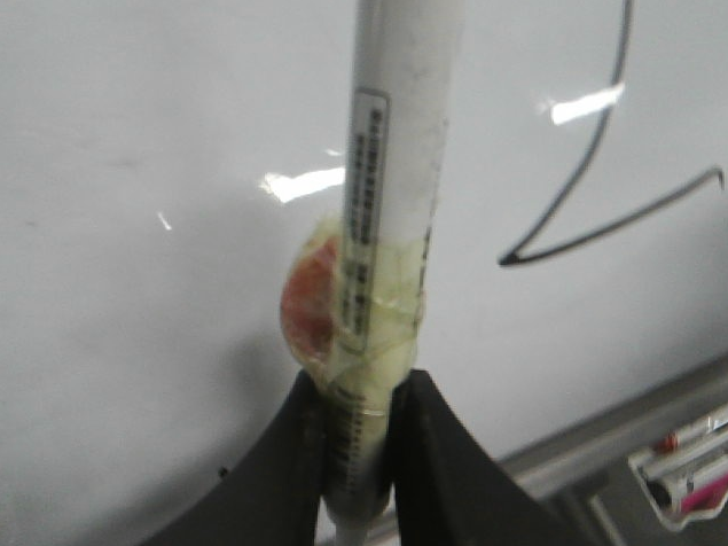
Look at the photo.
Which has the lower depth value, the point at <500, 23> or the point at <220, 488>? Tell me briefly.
The point at <220, 488> is closer to the camera.
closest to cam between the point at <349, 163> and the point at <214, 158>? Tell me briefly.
It's the point at <349, 163>.
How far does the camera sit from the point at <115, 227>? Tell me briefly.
5 inches or so.
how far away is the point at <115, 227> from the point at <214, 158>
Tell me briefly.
roughly 1 inch
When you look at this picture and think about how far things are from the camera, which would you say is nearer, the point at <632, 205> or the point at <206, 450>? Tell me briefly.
The closer one is the point at <206, 450>.
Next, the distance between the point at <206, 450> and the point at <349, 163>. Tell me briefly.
It comes to 4 inches.
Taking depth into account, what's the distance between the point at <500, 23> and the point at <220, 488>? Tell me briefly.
Just about 6 inches.
